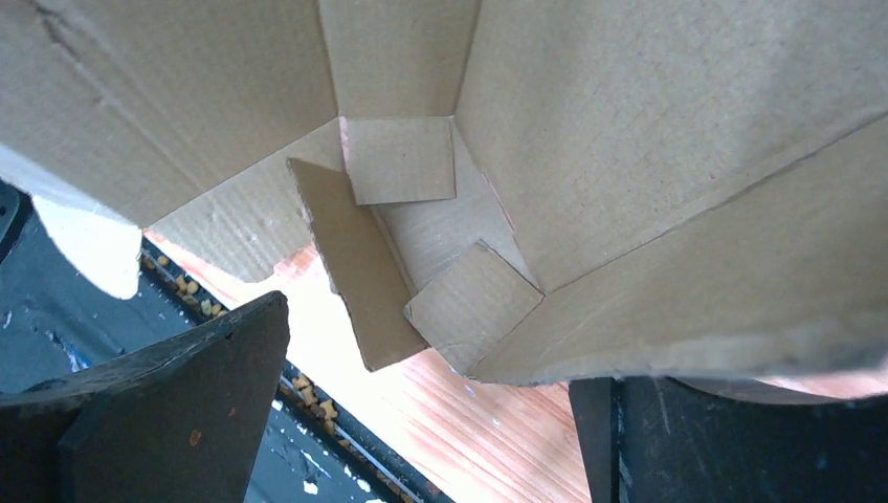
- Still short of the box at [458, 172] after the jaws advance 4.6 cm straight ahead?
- Yep.
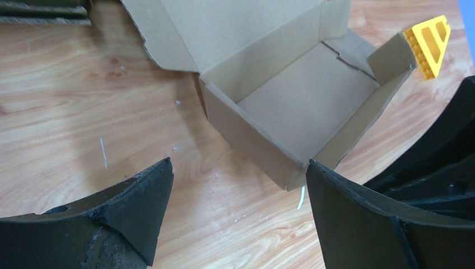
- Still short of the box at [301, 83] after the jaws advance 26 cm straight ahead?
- Nope.
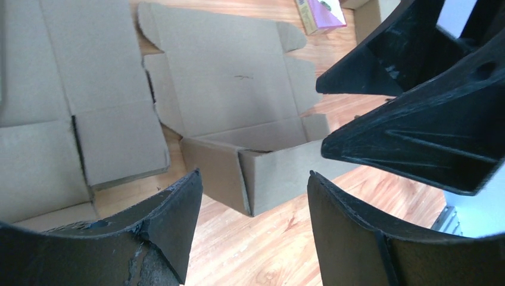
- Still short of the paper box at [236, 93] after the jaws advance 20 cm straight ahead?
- Nope.
